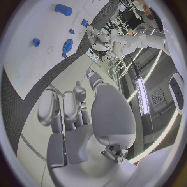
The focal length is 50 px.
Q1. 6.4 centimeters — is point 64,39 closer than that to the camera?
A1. no

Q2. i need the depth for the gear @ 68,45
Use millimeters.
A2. 189 millimeters, roughly.

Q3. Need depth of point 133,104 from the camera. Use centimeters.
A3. Roughly 199 centimeters from the viewpoint.

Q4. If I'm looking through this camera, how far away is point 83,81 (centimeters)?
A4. 135 centimeters.

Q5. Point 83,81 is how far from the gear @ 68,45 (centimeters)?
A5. Straight line: 117 centimeters.

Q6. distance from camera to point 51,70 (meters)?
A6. Close to 0.21 meters.

